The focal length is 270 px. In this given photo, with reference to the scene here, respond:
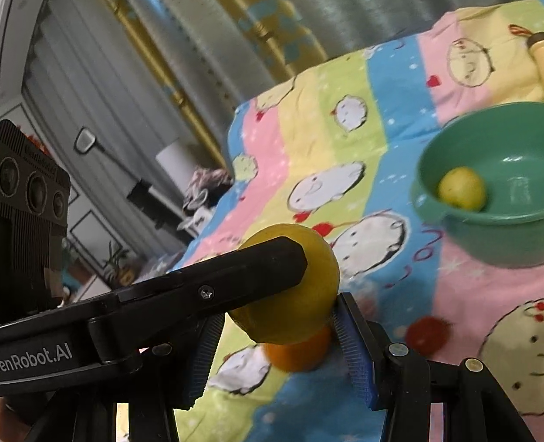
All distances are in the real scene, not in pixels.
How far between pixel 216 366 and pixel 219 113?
3.455ft

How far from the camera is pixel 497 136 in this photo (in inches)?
9.09

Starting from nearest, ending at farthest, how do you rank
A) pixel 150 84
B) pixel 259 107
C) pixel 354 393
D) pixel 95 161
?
pixel 354 393, pixel 259 107, pixel 150 84, pixel 95 161

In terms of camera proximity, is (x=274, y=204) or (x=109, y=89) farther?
(x=109, y=89)

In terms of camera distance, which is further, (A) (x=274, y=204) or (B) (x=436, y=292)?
(A) (x=274, y=204)

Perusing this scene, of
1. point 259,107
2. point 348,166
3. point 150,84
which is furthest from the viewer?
point 150,84

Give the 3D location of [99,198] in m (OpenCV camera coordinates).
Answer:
(-1.528, -0.210, 2.026)

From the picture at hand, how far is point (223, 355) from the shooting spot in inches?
11.69

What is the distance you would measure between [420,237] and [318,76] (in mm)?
452

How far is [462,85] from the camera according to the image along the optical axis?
33.8 centimetres

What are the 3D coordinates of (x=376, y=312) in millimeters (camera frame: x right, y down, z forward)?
(97, 85, 226)

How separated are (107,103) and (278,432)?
182.8 cm

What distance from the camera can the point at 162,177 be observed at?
156.8cm

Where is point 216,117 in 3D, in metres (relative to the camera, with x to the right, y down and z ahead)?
(-0.244, -0.455, 1.104)

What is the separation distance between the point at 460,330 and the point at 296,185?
1.506ft

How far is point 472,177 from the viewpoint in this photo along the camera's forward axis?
215mm

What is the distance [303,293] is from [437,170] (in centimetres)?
24.8

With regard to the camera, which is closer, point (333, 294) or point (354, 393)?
point (333, 294)

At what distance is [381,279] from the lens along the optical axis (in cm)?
25.7

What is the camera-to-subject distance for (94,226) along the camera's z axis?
83.37 inches

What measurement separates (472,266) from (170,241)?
2.00 metres

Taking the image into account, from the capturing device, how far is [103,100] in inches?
53.25

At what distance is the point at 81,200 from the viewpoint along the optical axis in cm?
206.3
